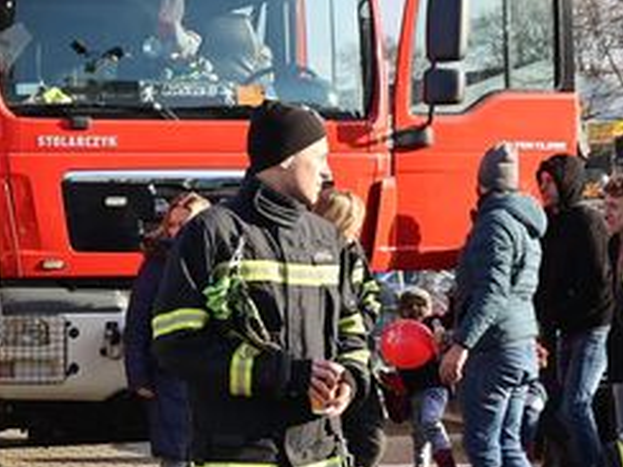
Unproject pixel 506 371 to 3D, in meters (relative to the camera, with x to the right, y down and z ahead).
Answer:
(0.89, 0.63, 10.73)

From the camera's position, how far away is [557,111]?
13456mm

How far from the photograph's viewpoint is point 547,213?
12.7 meters

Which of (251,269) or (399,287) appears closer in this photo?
(251,269)

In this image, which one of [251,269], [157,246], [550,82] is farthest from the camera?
[550,82]

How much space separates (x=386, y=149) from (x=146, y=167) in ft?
4.68

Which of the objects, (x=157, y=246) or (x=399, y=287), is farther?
(x=399, y=287)

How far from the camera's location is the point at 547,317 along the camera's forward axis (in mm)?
12383

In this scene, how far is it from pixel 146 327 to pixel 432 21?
99.3 inches

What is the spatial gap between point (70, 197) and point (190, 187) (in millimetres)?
626

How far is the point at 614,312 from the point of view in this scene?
11812mm

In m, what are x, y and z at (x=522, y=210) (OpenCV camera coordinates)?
(0.97, -0.10, 10.82)

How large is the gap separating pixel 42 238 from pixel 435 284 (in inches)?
145

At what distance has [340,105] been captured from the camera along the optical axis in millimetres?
12514

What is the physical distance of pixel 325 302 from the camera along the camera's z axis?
6.76 metres

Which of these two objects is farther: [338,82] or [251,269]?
[338,82]

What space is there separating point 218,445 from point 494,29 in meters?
7.03

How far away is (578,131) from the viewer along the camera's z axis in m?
13.6

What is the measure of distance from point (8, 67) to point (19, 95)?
157mm

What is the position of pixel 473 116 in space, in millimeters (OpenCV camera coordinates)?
(894, -649, 13017)

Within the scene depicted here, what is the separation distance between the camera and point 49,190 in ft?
38.9

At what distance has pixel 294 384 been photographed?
6.46 metres

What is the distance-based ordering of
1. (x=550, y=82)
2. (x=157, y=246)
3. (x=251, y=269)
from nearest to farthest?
(x=251, y=269) → (x=157, y=246) → (x=550, y=82)
